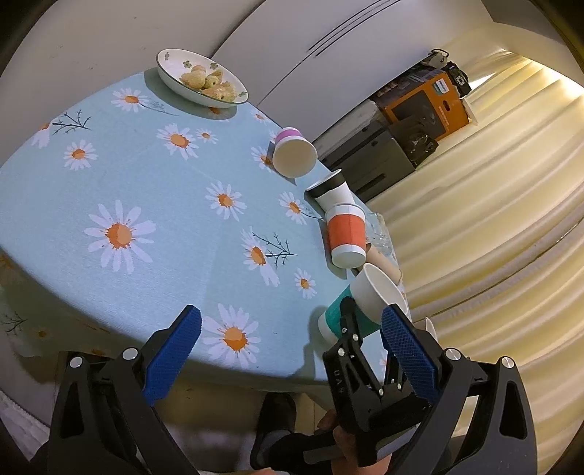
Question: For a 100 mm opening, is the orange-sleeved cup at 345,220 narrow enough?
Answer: Yes

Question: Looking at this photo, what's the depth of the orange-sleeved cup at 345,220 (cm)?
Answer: 35.8 cm

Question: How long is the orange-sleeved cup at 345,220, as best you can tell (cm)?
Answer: 10.8 cm

